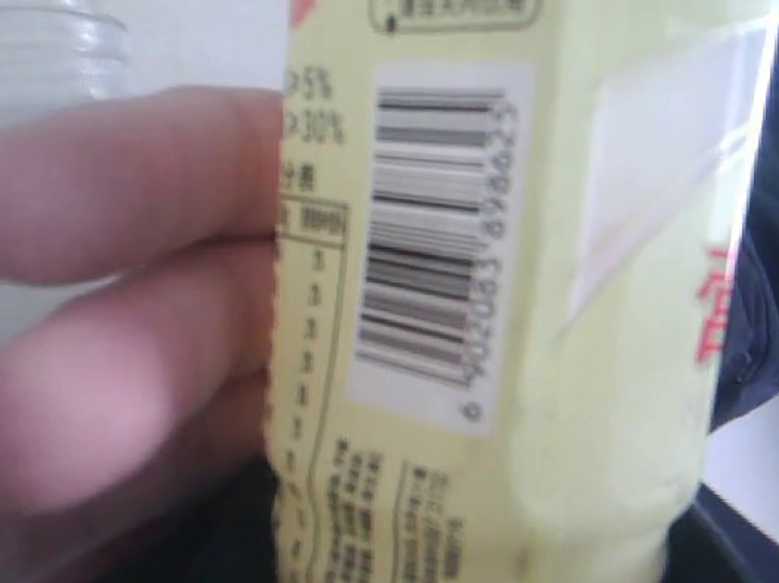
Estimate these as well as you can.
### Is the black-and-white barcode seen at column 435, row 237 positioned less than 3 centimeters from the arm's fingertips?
Nope.

